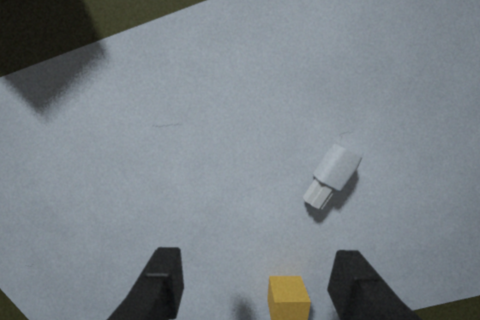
Aiming the end effector at the plug requires, in the camera image, a move up.
Seen from the hand camera, aiming at the block at pixel (288,302) calls for a shift down.
When the spot at pixel (434,220) and the spot at pixel (274,206) are compared by distance to the fingertips, the closer is the spot at pixel (274,206).
To grasp the plug, the jaws have to slide right.
